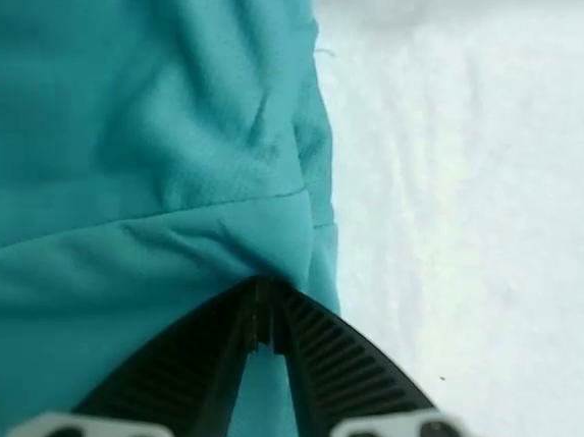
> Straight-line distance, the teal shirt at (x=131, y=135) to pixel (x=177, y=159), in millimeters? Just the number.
13
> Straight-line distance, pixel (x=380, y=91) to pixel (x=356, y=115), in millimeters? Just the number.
9
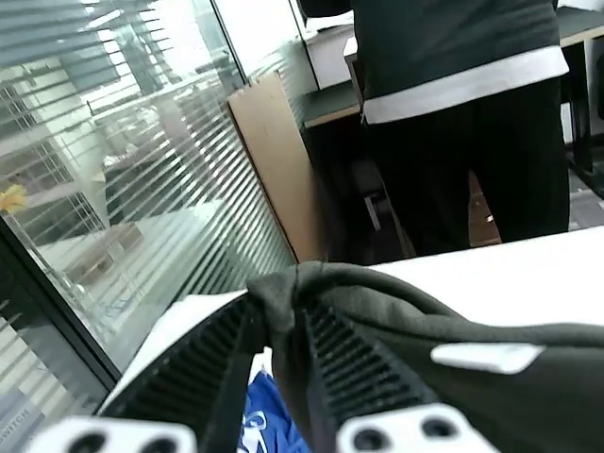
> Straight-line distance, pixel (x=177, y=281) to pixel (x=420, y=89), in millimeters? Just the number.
716
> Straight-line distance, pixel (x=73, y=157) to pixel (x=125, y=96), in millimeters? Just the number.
265
